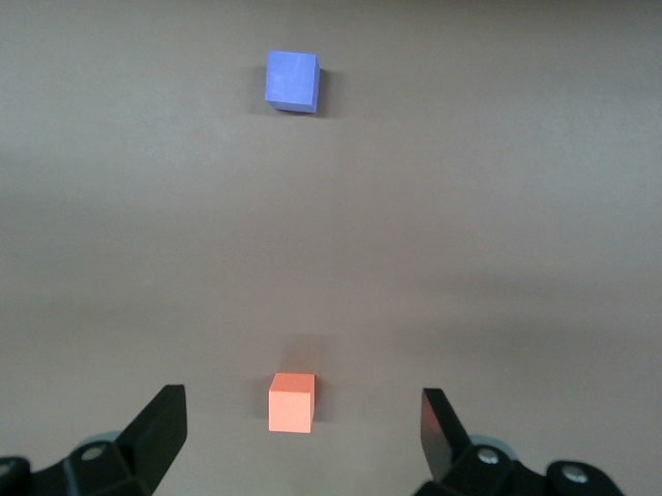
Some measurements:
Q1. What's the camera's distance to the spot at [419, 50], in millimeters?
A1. 535 mm

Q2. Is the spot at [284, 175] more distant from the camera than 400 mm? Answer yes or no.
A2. yes

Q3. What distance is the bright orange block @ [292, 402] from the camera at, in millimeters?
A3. 570 mm

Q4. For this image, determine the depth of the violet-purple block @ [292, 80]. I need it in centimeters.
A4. 49.2 cm

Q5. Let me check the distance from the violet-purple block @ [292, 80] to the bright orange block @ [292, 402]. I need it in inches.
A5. 17.1 in

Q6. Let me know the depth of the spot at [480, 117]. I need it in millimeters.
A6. 547 mm

